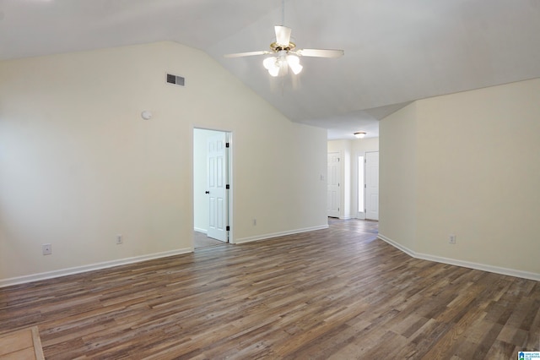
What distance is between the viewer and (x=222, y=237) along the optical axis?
5.78 metres

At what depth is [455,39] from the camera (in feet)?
10.9

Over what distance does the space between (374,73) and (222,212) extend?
359 cm

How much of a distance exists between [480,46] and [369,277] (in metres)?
2.95

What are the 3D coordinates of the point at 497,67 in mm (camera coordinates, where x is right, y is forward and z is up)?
(2706, 3518, 1341)

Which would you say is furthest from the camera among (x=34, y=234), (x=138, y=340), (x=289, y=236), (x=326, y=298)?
(x=289, y=236)

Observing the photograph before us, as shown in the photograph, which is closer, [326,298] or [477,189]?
[326,298]

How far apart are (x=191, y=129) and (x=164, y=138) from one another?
0.52 m

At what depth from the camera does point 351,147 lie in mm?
9352

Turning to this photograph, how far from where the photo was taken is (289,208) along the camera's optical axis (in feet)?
21.4

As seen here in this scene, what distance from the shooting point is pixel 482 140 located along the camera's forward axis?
4004mm

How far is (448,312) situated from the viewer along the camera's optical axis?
2748 millimetres

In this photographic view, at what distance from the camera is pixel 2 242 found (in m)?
3.46

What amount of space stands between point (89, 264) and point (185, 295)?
68.6 inches

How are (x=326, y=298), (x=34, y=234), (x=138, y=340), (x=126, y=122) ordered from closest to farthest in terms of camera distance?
(x=138, y=340) < (x=326, y=298) < (x=34, y=234) < (x=126, y=122)

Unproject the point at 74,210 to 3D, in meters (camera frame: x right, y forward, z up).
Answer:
(-2.58, 3.90, -0.40)

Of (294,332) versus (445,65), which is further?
(445,65)

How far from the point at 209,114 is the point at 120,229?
2.38m

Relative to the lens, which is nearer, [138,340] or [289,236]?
[138,340]

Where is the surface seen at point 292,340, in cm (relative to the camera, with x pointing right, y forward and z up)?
(17, 230, -124)

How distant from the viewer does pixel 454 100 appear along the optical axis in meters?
4.21

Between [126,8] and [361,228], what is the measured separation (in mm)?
6389

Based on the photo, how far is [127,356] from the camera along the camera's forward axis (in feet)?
6.88
